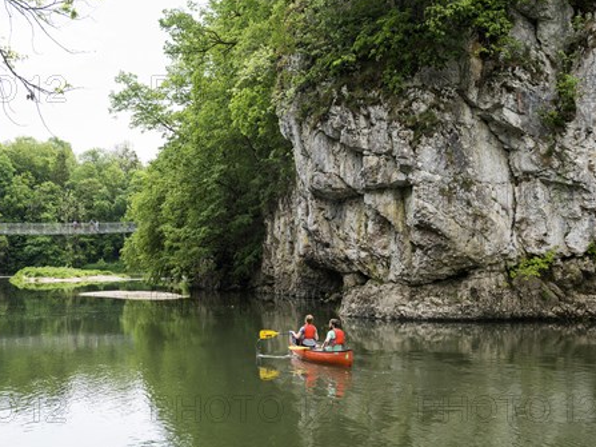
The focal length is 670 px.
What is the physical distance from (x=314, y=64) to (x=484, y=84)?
19.0 feet

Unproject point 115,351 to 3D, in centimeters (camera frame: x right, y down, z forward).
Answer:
(-490, 344, 1795)

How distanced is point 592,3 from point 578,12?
0.49 meters

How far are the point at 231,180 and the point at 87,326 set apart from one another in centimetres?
1480

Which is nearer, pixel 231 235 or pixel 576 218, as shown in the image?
pixel 576 218

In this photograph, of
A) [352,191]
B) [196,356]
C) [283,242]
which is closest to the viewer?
[196,356]

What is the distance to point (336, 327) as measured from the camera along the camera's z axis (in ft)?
51.8

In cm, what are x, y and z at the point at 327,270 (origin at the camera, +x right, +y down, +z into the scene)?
(129, 207, 2989)

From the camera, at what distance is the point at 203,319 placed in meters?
25.2

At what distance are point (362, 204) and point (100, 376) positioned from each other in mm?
12127

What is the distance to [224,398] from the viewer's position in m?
12.3

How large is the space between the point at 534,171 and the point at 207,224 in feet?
60.7

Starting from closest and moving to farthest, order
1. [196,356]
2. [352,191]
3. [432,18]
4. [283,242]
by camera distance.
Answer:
[196,356] → [432,18] → [352,191] → [283,242]

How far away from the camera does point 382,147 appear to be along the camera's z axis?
22266 mm

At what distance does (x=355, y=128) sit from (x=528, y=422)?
543 inches

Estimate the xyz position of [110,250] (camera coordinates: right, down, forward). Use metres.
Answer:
(-21.72, 3.08, 77.39)

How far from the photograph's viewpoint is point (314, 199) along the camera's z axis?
84.4 ft

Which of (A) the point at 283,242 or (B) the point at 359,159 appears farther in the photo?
(A) the point at 283,242

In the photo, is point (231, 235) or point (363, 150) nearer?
point (363, 150)

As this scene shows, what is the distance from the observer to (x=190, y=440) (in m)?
9.71

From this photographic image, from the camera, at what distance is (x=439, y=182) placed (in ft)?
71.1

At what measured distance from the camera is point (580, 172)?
21373mm

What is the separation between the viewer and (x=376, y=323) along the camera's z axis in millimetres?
22359
